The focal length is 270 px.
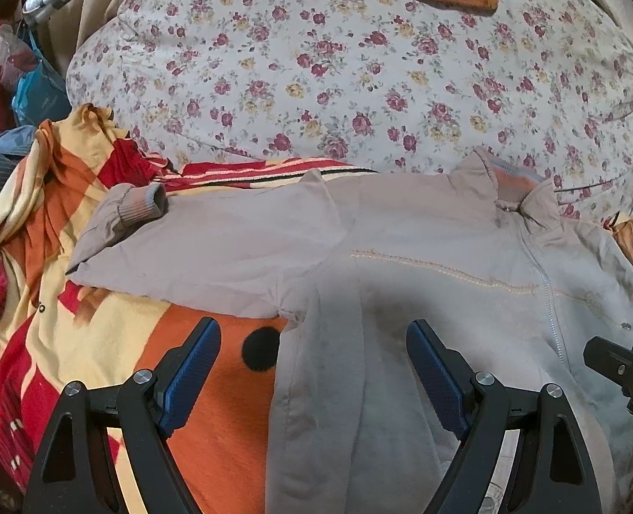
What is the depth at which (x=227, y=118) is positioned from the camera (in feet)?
1.15

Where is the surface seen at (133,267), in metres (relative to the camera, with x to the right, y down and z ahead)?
(-0.165, 0.009, 0.205)

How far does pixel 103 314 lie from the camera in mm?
171

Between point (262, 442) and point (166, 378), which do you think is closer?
point (166, 378)

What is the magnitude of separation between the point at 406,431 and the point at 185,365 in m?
0.12

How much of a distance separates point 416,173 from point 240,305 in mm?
284

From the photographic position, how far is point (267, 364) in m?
0.16

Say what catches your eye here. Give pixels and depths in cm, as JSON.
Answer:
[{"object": "ribbed cuff", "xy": [140, 206], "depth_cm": 26.0}, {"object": "jacket", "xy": [405, 274], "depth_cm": 19.1}, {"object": "floral duvet", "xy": [361, 76], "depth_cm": 31.0}]

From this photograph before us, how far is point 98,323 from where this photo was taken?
16.5 centimetres

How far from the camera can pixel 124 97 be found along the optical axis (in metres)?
0.36

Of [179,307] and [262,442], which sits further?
[179,307]

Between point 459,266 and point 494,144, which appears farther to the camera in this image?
point 494,144

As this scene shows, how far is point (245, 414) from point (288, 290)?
0.08 metres

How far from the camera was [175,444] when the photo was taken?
0.386 feet

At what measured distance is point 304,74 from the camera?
321 millimetres

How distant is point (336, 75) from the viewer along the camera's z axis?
1.028 feet

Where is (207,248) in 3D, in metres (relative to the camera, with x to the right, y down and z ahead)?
(-0.094, -0.007, 0.222)

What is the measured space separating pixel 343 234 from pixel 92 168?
0.39 metres
